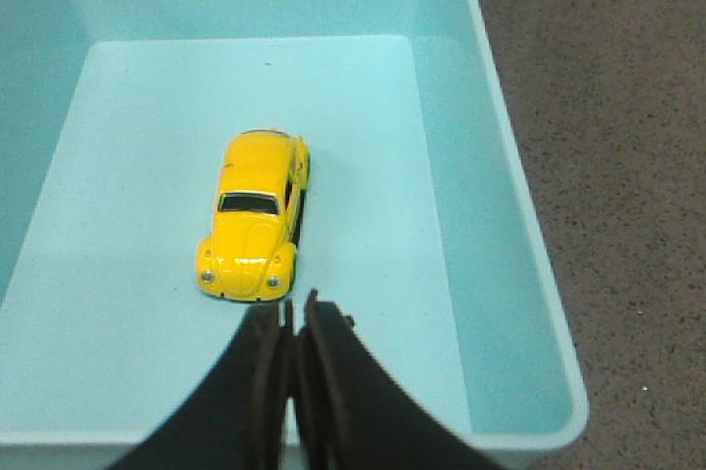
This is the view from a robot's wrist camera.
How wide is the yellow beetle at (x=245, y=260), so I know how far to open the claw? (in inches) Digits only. 1.8
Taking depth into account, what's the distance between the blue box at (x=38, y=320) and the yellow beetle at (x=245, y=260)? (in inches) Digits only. 4.2
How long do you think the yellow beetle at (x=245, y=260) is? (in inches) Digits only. 3.5
